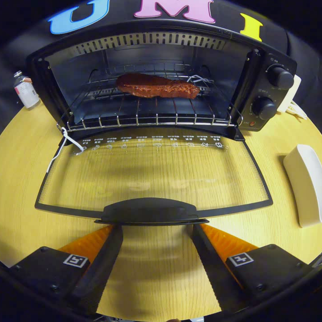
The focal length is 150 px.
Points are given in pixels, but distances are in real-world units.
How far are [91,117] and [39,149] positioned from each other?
0.430 feet

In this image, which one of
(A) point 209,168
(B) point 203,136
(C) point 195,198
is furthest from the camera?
(B) point 203,136

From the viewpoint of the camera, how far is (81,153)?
20.2 cm

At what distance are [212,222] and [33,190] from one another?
26.6cm

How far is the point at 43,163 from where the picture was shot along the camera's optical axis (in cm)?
19.2

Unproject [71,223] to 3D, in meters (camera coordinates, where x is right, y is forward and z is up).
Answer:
(-0.114, 0.144, -0.090)

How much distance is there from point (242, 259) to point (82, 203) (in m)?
0.180

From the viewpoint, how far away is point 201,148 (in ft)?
0.671

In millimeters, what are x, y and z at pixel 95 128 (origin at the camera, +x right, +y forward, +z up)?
(-86, 177, 50)

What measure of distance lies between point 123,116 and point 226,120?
14.2 centimetres

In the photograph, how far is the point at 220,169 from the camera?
187 mm

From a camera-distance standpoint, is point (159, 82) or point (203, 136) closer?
point (159, 82)

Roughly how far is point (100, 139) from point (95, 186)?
0.087 metres

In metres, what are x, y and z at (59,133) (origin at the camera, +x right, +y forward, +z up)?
(-0.195, 0.230, 0.064)

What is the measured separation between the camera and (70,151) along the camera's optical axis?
0.670ft

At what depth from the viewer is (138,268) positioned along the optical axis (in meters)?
0.117

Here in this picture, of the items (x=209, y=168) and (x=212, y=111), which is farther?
(x=212, y=111)

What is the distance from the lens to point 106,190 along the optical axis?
17.1 cm

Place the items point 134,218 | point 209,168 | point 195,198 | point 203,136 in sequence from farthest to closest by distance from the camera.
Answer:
point 203,136, point 209,168, point 195,198, point 134,218

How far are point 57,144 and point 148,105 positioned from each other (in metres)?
0.181

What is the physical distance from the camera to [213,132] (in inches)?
7.28

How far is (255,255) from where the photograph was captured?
0.193 feet

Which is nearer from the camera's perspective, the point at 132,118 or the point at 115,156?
the point at 132,118
